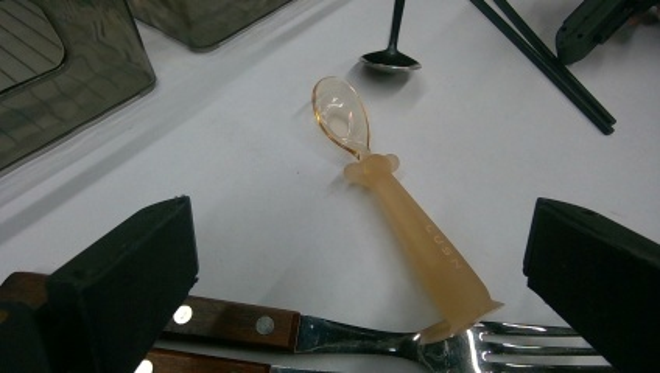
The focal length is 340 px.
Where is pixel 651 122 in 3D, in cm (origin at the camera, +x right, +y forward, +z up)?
(19.0, 19.7, 3.7)

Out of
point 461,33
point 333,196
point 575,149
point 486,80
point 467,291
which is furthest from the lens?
point 461,33

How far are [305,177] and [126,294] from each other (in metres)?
0.101

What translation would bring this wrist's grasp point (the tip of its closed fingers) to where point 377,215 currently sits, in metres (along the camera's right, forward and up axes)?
(0.011, 0.034, -0.006)

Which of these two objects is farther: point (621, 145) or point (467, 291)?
point (621, 145)

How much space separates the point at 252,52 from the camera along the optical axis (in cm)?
20.9

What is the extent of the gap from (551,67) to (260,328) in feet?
0.781

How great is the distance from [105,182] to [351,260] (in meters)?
0.112

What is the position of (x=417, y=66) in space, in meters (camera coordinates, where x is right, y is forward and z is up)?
(0.050, 0.188, 0.067)

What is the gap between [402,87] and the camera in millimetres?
199

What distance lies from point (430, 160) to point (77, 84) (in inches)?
6.55

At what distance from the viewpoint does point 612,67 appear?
230mm

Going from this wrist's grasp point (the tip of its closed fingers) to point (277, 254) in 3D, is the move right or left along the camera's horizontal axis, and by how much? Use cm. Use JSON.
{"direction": "left", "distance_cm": 3.1}

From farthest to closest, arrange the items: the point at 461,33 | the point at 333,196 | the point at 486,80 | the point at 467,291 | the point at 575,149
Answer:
the point at 461,33 → the point at 486,80 → the point at 575,149 → the point at 333,196 → the point at 467,291

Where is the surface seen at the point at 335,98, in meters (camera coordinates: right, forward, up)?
(0.004, 0.187, 0.048)

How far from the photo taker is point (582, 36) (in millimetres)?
205

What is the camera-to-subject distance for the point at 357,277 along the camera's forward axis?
12.9 cm

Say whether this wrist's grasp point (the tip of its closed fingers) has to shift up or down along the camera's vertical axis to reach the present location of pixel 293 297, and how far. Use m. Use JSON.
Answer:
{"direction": "down", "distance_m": 0.034}

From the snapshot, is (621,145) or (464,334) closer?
(464,334)

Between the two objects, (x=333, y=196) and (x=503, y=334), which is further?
(x=333, y=196)

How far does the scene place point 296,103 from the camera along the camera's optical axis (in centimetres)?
18.5

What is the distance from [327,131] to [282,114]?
0.092 ft

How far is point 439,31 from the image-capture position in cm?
24.0

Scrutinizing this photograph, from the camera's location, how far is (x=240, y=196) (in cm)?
14.7

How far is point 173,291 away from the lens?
76 millimetres

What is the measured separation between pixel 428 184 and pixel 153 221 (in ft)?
0.398

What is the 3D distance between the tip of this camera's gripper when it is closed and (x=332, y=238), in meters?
0.031
